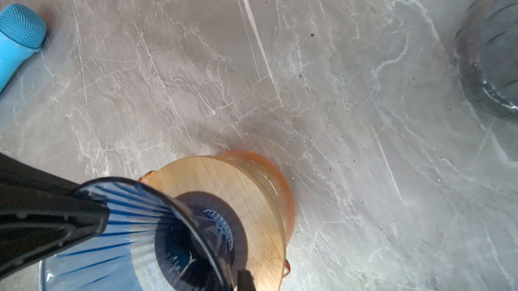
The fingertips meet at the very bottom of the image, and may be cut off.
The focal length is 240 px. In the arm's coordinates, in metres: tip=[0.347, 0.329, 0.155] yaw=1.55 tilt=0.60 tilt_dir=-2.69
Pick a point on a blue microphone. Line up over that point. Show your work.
Blue microphone: at (19, 27)
Where the gripper would land: (255, 245)
Error right in the image ≈ -0.294 m
Error up in the image ≈ 0.191 m
Image right, in the arm's axes = (cos(yaw), sin(yaw)) = (cos(1.55), sin(1.55)) = (0.021, 1.000)
Image up, in the arm's axes = (-sin(yaw), cos(yaw)) = (-1.000, 0.021)
Move = error right × image right + error up × image up = -0.294 × (0.021, 1.000) + 0.191 × (-1.000, 0.021) = (-0.197, -0.290) m
Target = tip + move = (0.347, 0.329) + (-0.197, -0.290) = (0.150, 0.039) m
Distance to move = √((-0.197)² + (-0.290)²) = 0.351 m
Lined up to begin with (within 0.02 m)? 0.351 ≥ 0.02, so no
